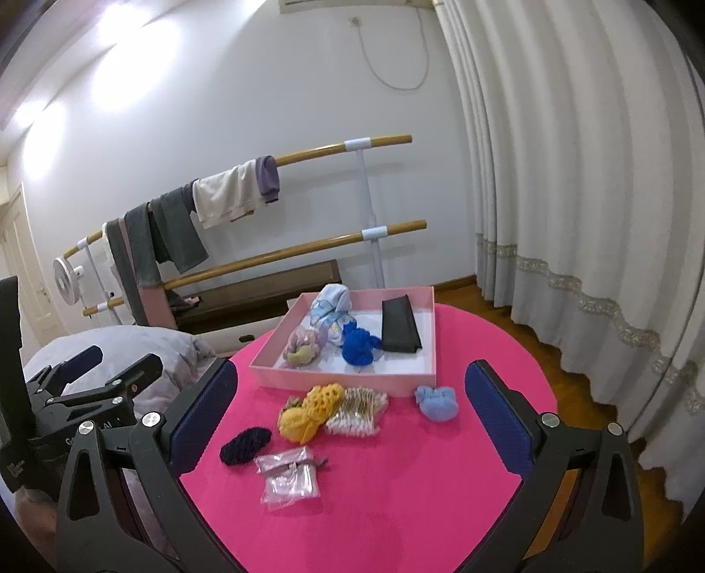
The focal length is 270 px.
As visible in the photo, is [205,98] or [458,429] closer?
[458,429]

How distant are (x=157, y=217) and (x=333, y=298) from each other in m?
1.303

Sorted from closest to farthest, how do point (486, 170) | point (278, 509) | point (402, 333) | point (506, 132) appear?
1. point (278, 509)
2. point (402, 333)
3. point (506, 132)
4. point (486, 170)

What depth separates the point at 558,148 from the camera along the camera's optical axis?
0.793m

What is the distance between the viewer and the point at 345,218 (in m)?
1.676

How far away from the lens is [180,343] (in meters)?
0.699

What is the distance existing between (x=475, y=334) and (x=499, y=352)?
0.062 m

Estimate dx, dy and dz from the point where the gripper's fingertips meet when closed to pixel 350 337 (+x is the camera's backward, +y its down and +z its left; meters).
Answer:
(-0.302, 0.050, 0.000)

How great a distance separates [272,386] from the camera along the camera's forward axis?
42.0cm

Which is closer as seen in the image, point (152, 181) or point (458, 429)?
point (458, 429)

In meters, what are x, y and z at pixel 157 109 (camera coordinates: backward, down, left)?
(-1.174, -1.150, 1.263)

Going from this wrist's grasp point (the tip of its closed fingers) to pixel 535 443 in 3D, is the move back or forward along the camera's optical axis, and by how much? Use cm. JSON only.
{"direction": "back", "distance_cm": 7.4}

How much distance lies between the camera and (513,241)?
1.365m

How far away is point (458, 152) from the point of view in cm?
158.7

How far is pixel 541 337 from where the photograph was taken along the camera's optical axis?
1.204 m

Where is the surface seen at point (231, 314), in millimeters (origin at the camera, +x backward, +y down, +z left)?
(-1489, 183, 691)

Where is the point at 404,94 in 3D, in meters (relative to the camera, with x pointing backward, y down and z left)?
(-1.399, -1.198, -0.348)

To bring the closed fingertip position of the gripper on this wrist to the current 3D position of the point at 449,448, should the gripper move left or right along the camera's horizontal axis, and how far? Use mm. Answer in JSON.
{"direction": "right", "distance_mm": 119}

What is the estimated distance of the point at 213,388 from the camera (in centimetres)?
8.5

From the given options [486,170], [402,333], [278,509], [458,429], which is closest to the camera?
[278,509]

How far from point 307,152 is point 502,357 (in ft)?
4.107

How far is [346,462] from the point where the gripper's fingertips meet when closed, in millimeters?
235

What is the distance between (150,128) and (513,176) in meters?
2.263

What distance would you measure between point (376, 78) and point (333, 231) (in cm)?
105.2

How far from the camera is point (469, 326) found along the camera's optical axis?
0.468 metres

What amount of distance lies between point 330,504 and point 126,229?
171.5 centimetres

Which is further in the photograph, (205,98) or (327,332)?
(205,98)
